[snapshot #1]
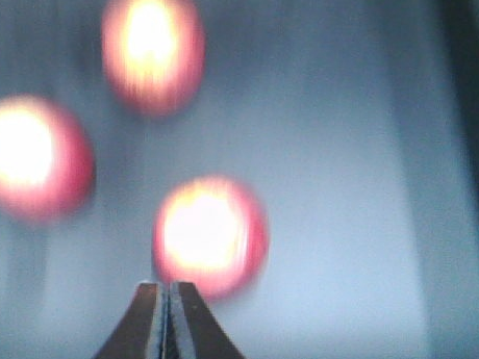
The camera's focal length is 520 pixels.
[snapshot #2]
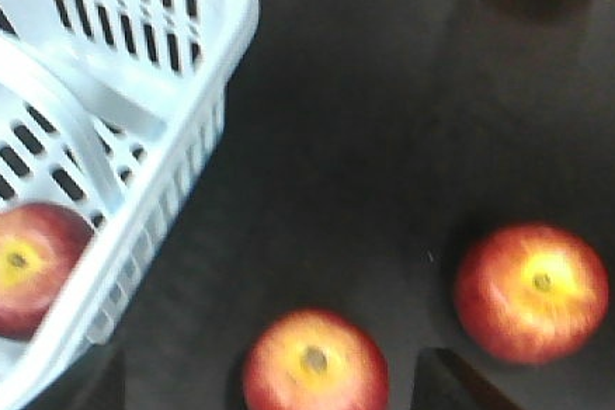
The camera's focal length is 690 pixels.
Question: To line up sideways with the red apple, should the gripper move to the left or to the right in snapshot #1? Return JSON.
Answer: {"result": "left"}

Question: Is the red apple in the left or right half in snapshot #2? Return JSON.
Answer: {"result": "right"}

